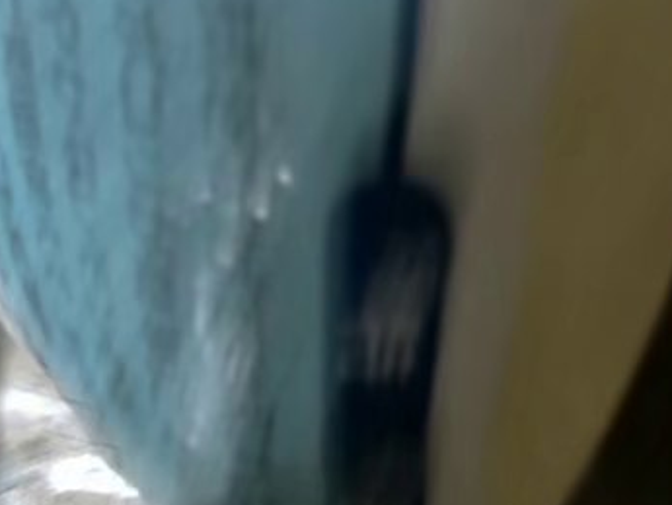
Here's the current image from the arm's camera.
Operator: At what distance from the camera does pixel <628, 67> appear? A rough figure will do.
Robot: Somewhere near 64 millimetres.
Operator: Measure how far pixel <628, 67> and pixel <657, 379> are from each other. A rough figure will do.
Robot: They're about 34 millimetres apart.
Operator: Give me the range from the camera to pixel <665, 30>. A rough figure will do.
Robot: 62 millimetres, roughly.
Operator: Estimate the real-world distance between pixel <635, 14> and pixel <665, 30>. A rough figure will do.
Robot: ~3 millimetres
